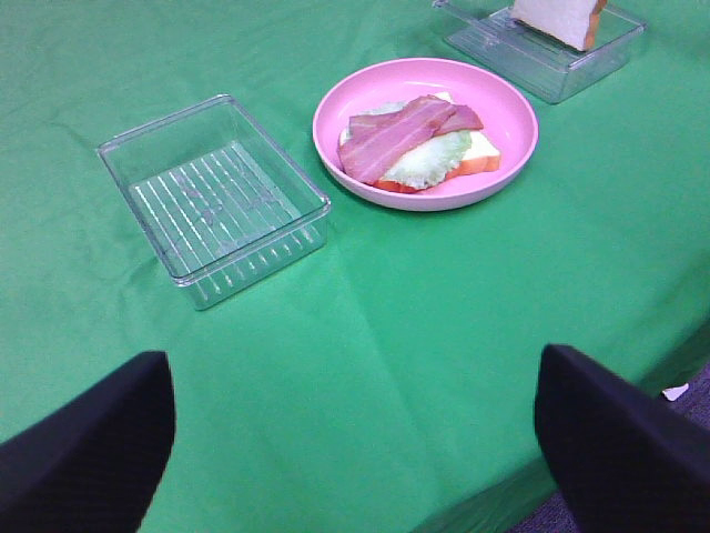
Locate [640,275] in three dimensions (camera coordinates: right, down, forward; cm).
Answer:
(22.6, 2.6, 43.3)

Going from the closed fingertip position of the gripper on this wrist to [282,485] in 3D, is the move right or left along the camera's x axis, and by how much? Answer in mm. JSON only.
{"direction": "left", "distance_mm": 44}

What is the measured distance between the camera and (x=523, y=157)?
0.49 meters

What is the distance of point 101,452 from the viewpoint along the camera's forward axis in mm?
89

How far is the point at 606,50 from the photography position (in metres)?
0.56

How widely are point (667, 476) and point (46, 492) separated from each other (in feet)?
0.28

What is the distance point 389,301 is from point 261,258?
0.11m

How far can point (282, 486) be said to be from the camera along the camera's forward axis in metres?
0.34

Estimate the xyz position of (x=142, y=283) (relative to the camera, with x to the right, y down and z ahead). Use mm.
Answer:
(-171, 34, 449)

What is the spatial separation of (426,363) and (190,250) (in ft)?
0.72

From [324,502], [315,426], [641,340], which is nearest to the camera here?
[324,502]

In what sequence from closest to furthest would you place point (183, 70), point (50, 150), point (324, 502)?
point (324, 502) → point (50, 150) → point (183, 70)

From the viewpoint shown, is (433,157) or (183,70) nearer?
(433,157)

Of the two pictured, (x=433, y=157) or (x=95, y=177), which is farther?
(x=95, y=177)

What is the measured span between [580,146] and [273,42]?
1.267ft

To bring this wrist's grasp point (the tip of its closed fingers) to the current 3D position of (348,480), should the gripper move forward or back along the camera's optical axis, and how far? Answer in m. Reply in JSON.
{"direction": "forward", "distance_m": 0.222}

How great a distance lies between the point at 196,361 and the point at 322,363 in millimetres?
92

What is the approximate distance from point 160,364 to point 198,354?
1.007ft

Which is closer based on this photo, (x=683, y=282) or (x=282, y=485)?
(x=282, y=485)

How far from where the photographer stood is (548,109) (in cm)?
57.3

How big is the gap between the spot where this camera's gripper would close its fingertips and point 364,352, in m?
0.28

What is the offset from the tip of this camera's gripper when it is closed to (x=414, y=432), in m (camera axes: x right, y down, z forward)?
(0.040, 0.093, 0.239)

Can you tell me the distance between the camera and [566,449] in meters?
0.11

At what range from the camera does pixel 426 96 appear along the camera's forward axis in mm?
542

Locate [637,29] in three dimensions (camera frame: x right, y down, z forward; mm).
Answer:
(297, -222, 578)

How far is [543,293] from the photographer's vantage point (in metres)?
0.43

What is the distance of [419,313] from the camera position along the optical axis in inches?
16.48
